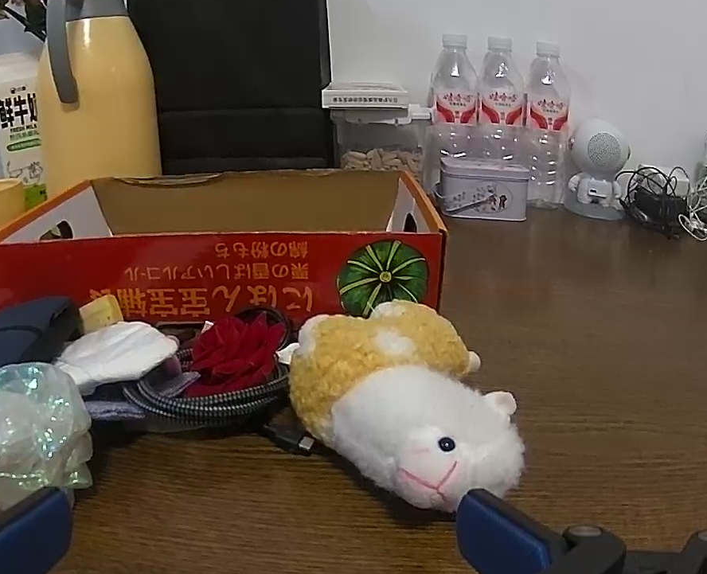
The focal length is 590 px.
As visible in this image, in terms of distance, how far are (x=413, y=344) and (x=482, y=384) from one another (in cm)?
9.8

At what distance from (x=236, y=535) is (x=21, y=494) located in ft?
0.299

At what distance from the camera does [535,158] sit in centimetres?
75.8

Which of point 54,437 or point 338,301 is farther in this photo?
point 338,301

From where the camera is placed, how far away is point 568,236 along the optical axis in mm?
656

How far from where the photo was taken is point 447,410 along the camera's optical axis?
0.754 ft

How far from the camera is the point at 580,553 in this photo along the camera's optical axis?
80 mm

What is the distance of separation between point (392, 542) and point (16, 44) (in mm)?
926

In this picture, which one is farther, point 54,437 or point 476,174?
point 476,174

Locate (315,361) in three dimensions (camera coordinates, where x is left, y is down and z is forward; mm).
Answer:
(17, 33, 260)

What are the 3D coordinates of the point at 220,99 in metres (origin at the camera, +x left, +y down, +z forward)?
(0.158, -0.236, 0.701)

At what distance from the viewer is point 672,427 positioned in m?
0.303

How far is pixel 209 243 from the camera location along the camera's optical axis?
0.368 metres

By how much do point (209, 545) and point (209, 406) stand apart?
7.0 cm

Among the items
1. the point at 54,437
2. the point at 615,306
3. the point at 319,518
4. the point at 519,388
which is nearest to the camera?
the point at 54,437

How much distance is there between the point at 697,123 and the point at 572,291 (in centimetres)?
50.2

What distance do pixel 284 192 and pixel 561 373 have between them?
0.335 metres

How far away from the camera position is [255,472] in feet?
0.853

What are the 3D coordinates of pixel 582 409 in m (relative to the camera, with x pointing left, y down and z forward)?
(-0.134, 0.067, 0.321)

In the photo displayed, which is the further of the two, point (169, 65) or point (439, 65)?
point (439, 65)

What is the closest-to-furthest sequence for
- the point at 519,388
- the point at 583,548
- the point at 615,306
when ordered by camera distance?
the point at 583,548 → the point at 519,388 → the point at 615,306

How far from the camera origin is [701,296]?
19.96 inches

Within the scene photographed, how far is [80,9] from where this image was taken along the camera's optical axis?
21.48 inches
